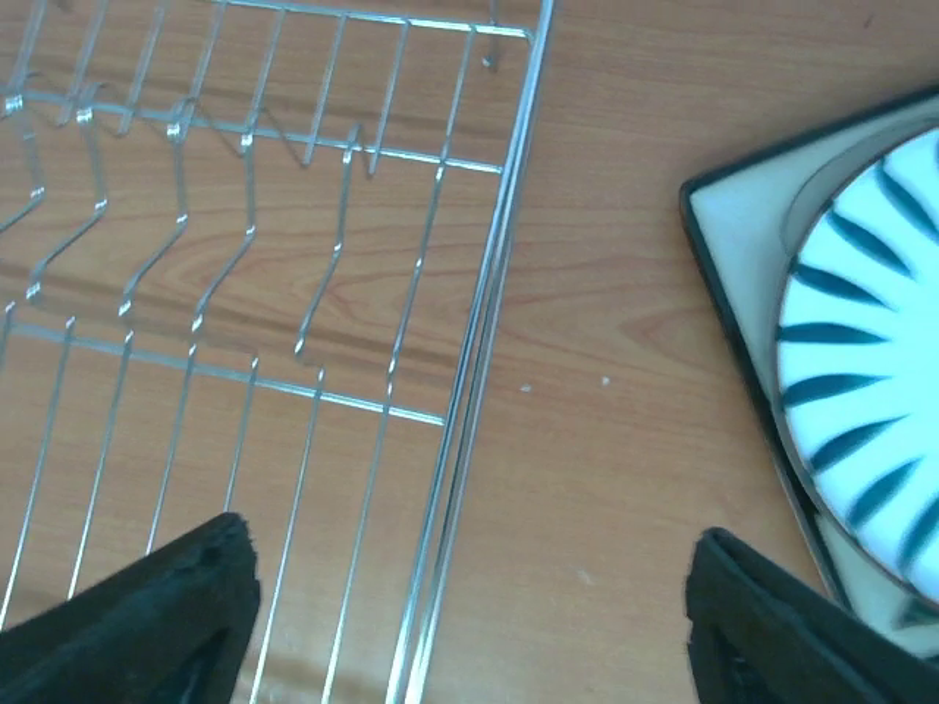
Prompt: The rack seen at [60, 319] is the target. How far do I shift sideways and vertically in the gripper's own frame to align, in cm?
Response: 21.0cm to the left, 4.6cm down

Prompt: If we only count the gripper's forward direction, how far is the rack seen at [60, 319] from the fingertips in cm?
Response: 18.8cm

